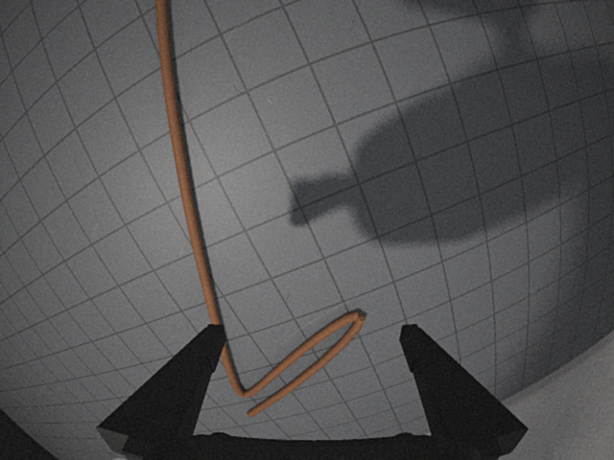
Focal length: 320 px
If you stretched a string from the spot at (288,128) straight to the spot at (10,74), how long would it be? 21 cm.
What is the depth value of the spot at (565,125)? 16 cm.
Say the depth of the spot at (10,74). 14 cm.
